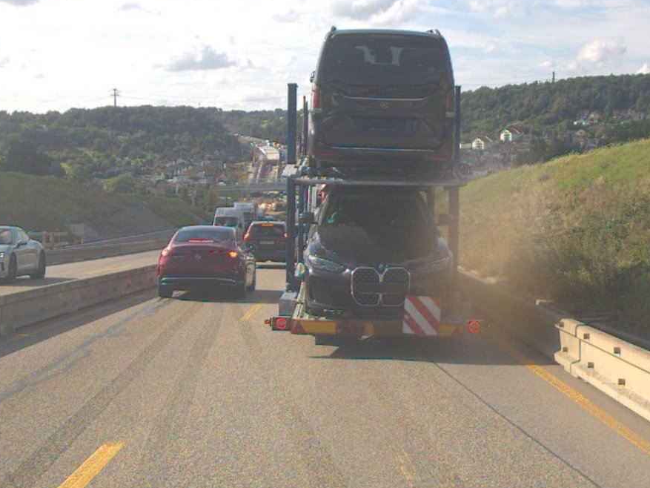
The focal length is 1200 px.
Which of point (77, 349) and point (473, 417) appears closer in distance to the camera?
point (473, 417)

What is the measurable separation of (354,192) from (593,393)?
531cm

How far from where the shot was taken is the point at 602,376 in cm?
1132

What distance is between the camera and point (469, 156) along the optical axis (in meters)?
14.6

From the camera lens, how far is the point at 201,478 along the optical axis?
24.1 ft

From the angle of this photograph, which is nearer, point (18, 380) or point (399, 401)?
point (399, 401)

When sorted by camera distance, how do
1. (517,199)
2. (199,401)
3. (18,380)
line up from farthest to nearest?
(517,199) > (18,380) > (199,401)

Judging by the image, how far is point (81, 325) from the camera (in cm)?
1807

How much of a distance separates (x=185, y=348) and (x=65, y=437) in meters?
6.38

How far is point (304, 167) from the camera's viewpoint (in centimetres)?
1606

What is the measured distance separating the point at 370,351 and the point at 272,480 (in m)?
7.53

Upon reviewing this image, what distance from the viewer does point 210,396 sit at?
428 inches

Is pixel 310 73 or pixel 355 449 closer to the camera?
pixel 355 449

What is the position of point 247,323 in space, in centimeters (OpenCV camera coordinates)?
(-121, 119, 1871)

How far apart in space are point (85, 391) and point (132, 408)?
39.7 inches

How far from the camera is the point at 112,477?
732 centimetres

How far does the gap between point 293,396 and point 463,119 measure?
7531mm

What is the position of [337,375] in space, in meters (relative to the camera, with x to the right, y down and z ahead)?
(0.13, 1.30, 12.38)

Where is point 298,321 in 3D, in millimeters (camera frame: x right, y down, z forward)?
(-308, 853, 13860)

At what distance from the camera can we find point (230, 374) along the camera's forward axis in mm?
12135

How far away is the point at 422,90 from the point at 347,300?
2581 mm

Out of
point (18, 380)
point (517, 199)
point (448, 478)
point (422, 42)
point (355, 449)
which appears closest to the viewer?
point (448, 478)

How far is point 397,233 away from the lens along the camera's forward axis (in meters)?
14.5
